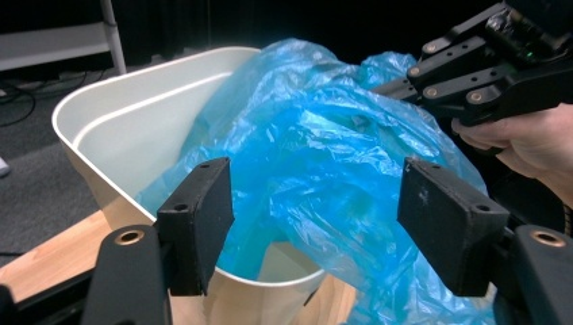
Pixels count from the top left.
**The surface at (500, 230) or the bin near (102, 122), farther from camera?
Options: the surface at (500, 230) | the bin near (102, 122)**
the bin near (102, 122)

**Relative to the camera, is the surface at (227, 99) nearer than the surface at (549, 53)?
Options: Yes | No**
No

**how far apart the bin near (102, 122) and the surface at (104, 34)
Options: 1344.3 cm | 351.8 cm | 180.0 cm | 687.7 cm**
180.0 cm

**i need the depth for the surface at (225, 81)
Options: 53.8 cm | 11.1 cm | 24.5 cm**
24.5 cm

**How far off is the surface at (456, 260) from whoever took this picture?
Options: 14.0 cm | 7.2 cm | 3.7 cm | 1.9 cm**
7.2 cm

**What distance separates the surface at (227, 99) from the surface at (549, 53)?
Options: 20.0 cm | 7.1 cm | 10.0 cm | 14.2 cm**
20.0 cm

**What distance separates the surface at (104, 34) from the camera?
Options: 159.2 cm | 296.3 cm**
159.2 cm

